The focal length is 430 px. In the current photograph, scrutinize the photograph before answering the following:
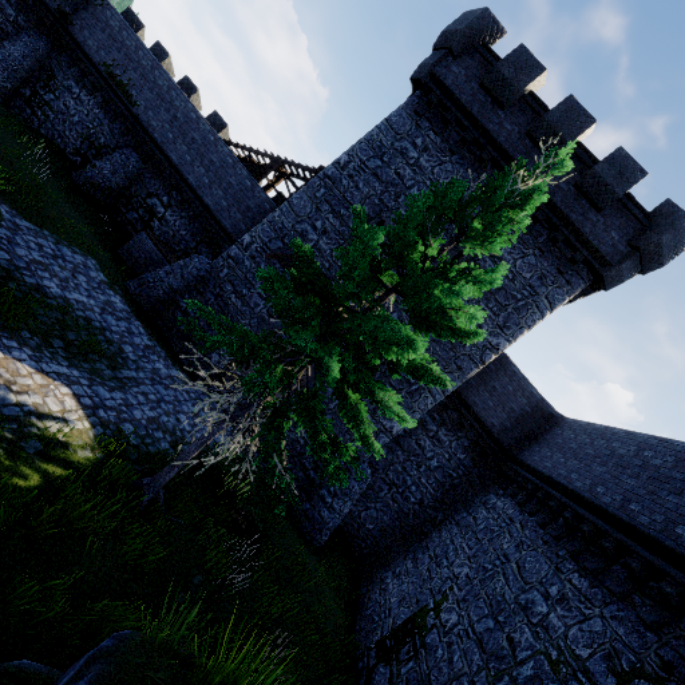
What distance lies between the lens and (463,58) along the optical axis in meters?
16.4

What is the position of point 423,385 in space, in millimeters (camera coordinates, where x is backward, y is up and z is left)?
(-15938, -1620, -2989)

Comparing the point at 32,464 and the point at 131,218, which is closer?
the point at 32,464

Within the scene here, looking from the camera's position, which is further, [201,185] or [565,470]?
[201,185]

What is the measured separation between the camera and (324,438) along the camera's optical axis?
25.6ft

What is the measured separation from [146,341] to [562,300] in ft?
48.5

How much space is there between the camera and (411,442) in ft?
61.2

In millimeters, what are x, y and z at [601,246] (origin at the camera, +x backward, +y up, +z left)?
(-15314, 3339, -9042)

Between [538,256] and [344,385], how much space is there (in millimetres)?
11133

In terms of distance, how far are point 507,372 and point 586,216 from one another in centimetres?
651

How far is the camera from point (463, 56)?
53.7 feet

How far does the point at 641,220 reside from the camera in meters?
15.2

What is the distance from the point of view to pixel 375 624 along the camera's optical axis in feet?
45.5

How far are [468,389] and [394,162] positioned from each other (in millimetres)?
9646

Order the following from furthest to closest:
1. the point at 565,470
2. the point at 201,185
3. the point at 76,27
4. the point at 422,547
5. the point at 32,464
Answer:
1. the point at 76,27
2. the point at 201,185
3. the point at 422,547
4. the point at 565,470
5. the point at 32,464

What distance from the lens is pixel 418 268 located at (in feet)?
24.7

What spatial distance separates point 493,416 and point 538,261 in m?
6.45

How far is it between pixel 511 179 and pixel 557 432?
11730 millimetres

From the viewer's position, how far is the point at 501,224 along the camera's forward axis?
785 centimetres

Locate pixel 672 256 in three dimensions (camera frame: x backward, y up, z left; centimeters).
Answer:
(-1529, 299, -1146)

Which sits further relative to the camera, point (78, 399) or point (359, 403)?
point (78, 399)

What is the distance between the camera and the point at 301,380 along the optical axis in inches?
891

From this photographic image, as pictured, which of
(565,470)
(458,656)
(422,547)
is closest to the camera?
(458,656)
